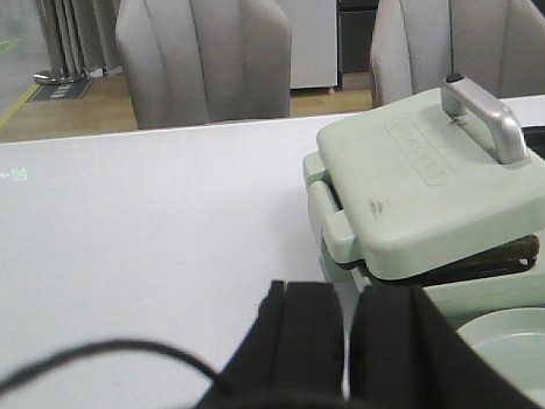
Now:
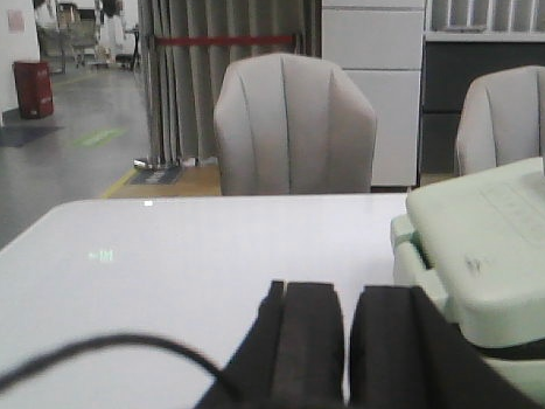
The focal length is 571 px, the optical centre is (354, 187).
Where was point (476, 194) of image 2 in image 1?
[382, 130]
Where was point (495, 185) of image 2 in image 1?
[399, 120]
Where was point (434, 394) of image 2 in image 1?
on the gripper
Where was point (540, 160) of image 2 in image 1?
[439, 93]
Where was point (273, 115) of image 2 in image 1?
[181, 28]
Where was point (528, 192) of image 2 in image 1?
[426, 127]
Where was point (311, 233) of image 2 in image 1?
[230, 166]
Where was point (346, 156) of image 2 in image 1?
[262, 68]
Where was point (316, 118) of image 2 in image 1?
[228, 29]
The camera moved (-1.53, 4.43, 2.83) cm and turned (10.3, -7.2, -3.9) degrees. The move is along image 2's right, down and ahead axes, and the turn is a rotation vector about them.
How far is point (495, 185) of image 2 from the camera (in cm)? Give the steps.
In image 1: (399, 120)
Lens distortion: small
Without the rotation = (399, 120) rotated by (-10.3, 7.2, 3.9) degrees = (473, 229)
Disparity in y = 229 - 185 = 44 px
Pixels from centre = 229 - 187 = 42 px
Depth = (focal length · move down - pixels from centre · move ahead) / disparity = (571 · 4.43 - 42 · 2.83) / 44 = (2529.53 - 118.86) / 44 = 2410.67 / 44 = 54.8 cm
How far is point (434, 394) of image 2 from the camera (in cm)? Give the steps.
In image 1: it moves with the camera, so can't triangulate
Estimated depth ≈ 8.2 cm
